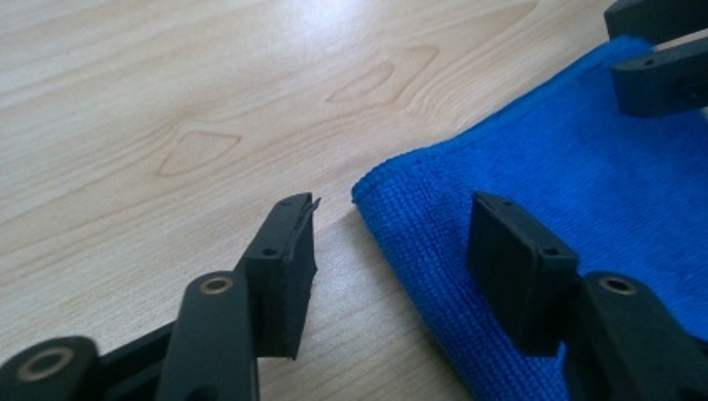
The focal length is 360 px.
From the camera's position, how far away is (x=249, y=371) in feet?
0.160

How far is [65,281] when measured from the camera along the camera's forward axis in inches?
4.24

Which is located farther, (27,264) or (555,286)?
(27,264)

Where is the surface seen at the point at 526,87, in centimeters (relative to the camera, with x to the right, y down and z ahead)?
(7.9, -5.2, 16.5)

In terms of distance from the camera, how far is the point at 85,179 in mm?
121

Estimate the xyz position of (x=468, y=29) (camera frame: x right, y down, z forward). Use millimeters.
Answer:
(56, -84, 176)

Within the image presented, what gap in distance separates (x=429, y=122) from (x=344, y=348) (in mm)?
93

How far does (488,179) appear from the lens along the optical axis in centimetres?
12.0

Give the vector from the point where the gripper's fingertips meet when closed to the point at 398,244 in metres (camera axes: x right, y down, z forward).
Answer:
(0.002, 0.004, -0.019)

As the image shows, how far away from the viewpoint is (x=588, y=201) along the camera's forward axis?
0.132 m

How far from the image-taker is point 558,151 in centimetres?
14.3

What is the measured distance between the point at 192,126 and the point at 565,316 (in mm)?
131

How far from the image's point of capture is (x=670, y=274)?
112 millimetres

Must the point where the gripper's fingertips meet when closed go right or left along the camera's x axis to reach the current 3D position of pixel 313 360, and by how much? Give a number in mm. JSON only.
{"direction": "left", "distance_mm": 22}

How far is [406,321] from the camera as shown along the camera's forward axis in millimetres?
115

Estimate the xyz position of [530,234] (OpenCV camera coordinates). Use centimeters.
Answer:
(3.6, 0.7, 7.4)

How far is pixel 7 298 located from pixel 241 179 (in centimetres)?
7.4

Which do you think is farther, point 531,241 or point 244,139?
point 244,139

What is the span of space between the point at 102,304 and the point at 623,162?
19.1 centimetres

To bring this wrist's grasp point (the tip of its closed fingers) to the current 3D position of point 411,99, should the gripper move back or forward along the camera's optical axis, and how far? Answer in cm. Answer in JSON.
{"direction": "forward", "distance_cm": 4.0}

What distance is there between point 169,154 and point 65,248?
43mm

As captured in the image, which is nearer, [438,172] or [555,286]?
[555,286]

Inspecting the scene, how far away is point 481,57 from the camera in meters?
0.169

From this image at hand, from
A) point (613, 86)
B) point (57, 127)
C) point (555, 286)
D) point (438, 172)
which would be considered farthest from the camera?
point (613, 86)

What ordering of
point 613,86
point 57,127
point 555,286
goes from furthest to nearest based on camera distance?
1. point 613,86
2. point 57,127
3. point 555,286

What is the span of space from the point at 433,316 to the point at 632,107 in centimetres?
11.8

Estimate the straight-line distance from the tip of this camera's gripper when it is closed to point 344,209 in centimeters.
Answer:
2.0
